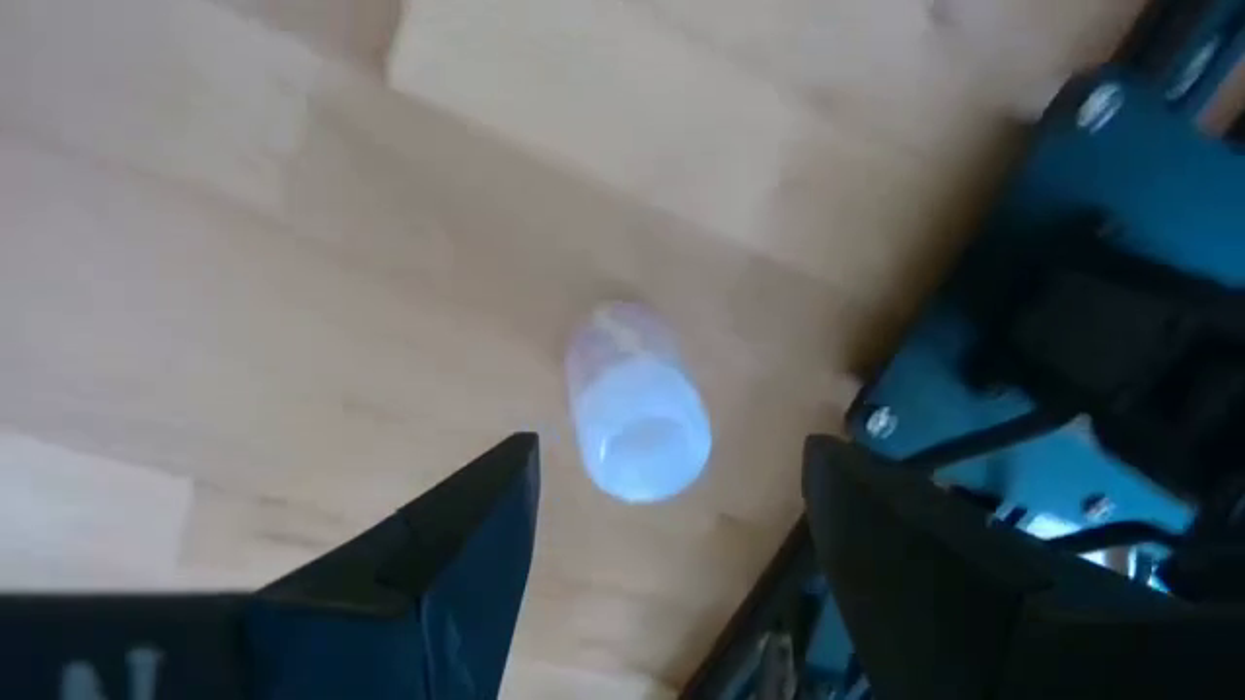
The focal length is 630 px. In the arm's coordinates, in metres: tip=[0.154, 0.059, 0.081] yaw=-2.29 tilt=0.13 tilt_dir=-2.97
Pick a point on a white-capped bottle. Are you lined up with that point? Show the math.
White-capped bottle: at (637, 407)
Spot straight below the gripper: (628, 270)
Error right in the picture ≈ -0.004 m
Error up in the picture ≈ -0.015 m
Picture right, in the arm's axes = (cos(yaw), sin(yaw)) = (cos(-2.29), sin(-2.29)) = (-0.659, -0.752)
Picture up, in the arm's axes = (-sin(yaw), cos(yaw)) = (0.752, -0.659)
Move = error right × picture right + error up × picture up = -0.004 × (-0.659, -0.752) + (-0.015) × (0.752, -0.659) = (-0.009, 0.013) m
Target = tip + move = (0.154, 0.059) + (-0.009, 0.013) = (0.145, 0.072) m
Distance to move = √((-0.009)² + 0.013²) = 0.016 m
Lined up (within 0.02 m)? 0.016 < 0.02, so yes
